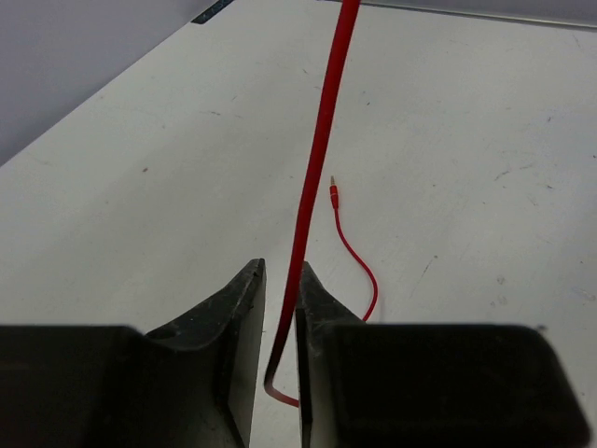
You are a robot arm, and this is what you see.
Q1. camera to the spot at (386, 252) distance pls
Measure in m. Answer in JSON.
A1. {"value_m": 0.302}

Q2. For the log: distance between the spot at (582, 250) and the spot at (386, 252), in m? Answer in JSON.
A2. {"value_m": 0.141}

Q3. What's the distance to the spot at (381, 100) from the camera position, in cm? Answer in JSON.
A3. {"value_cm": 40.7}

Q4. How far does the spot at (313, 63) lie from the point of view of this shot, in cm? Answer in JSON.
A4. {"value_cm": 47.6}

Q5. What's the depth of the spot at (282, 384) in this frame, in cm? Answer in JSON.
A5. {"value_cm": 26.1}

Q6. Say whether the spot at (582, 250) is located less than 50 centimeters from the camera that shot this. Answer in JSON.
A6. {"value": true}

